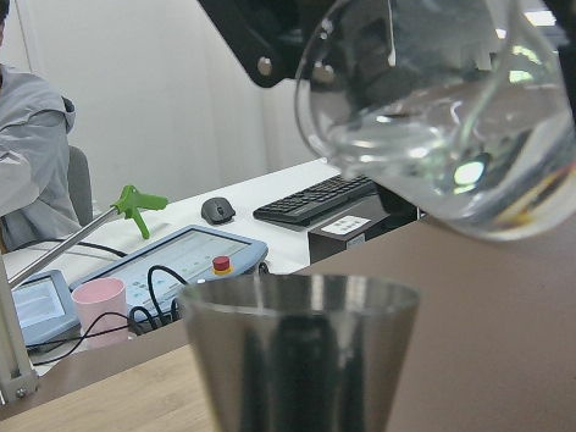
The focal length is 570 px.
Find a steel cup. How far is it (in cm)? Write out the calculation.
Position in the image: (299, 375)
Edge pixels: (200, 376), (399, 376)
Apparent size = 399 - 200 = 199 px
Physical size ≈ 4.5 cm
Depth = focal length × physical size / apparent size = 570 × 4.5 / 199 = 12.9 cm
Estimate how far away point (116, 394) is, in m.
0.517
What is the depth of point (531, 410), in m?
0.463
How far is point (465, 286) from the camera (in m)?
0.669
